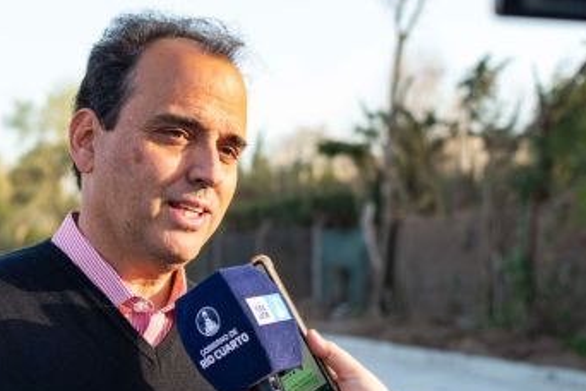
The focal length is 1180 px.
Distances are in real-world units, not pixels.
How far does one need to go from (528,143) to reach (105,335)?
1618 cm

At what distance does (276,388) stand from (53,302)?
1.56ft

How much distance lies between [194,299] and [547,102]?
52.2ft

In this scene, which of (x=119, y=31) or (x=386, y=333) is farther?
(x=386, y=333)

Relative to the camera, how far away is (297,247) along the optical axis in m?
28.1

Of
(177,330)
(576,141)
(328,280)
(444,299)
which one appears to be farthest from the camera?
(328,280)

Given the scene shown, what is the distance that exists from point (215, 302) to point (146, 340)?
0.77ft

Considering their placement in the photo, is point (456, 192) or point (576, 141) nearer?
point (576, 141)

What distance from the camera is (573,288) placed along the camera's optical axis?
1665 cm

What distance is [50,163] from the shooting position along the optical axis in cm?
5750

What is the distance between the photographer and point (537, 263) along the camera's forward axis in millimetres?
17297

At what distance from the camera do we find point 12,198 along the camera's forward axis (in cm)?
6054

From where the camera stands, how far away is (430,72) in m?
38.7

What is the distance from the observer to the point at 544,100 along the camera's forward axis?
1730 cm

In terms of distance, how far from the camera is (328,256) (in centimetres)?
2599

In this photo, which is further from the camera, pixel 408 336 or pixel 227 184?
pixel 408 336

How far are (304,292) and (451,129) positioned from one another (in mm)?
7056

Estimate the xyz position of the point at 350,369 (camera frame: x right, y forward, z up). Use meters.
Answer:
(0.10, 2.10, -0.31)

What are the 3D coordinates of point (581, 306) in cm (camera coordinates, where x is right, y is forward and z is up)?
(391, 1651, -151)

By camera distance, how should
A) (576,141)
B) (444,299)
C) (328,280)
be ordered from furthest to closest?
(328,280) > (444,299) > (576,141)

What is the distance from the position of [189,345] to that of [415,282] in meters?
20.0

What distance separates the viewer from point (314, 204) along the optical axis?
91.4ft

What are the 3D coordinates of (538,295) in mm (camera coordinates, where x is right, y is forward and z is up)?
(3442, 17031, -1418)
